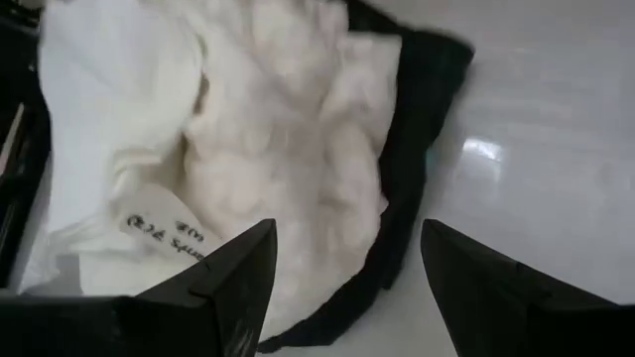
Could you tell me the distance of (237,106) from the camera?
0.563 feet

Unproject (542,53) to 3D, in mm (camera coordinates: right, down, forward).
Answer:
(133, -76, 192)

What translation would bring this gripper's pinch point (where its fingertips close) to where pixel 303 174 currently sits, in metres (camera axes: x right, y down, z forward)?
(-0.020, -0.022, 0.069)

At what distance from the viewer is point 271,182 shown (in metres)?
0.172

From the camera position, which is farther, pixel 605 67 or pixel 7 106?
pixel 7 106

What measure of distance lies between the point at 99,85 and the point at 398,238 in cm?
19.5

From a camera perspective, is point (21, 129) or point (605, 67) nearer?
point (605, 67)

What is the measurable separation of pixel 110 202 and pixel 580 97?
264 mm

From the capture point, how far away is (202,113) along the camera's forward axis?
0.175 meters

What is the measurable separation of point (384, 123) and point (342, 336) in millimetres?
147

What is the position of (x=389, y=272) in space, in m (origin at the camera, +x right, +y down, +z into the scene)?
(0.044, 0.058, 0.205)

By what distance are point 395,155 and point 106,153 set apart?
16.7cm

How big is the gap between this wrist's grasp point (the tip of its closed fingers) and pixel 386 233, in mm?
97

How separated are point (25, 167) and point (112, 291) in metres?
0.391

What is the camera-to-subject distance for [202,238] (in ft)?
0.564

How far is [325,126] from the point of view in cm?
19.1

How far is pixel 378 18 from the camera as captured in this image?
23.4 centimetres

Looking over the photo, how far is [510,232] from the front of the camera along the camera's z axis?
0.187 meters

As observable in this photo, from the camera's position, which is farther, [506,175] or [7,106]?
[7,106]

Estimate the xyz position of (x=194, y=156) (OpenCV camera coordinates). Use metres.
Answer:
(-0.070, -0.014, 0.181)

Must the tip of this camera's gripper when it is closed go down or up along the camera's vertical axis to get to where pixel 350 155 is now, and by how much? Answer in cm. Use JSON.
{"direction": "up", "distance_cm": 3.3}

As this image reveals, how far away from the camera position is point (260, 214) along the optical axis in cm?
17.2

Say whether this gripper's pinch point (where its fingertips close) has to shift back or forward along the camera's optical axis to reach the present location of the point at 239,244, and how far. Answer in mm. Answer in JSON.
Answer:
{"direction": "back", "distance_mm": 26}

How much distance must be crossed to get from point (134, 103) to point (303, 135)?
0.311 feet

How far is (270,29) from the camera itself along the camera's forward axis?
7.46 inches
